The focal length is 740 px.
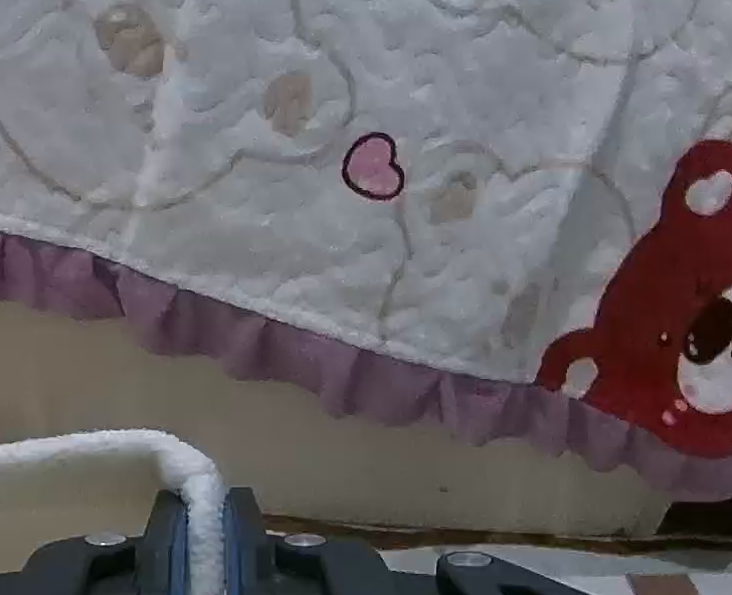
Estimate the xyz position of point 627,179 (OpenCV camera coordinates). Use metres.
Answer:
(0.171, -0.076, 0.458)

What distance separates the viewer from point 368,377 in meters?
0.456

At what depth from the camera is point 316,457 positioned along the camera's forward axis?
511mm

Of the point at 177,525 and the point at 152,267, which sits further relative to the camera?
the point at 152,267

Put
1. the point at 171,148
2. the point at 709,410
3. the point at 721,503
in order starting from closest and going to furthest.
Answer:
the point at 171,148, the point at 709,410, the point at 721,503

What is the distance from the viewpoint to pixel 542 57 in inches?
16.67

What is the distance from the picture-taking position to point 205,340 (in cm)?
44.9

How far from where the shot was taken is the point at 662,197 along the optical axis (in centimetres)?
46.6

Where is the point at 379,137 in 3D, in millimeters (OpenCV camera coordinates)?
(9, -89, 414)

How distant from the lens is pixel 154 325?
43.7 cm

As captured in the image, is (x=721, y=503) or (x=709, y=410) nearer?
(x=709, y=410)

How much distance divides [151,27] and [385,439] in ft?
1.011

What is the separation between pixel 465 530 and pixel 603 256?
0.233m

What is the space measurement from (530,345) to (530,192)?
4.06 inches

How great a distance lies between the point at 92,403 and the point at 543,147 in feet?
1.096

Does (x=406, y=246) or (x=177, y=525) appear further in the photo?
(x=406, y=246)

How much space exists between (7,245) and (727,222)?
0.471m

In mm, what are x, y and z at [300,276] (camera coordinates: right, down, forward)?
(-38, -12, 437)

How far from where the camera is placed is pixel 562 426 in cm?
51.4

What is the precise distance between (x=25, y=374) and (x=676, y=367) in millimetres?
453

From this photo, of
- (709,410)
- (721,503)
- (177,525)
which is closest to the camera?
(177,525)

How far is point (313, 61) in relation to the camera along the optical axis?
15.78 inches

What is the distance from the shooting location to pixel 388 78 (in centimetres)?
41.0
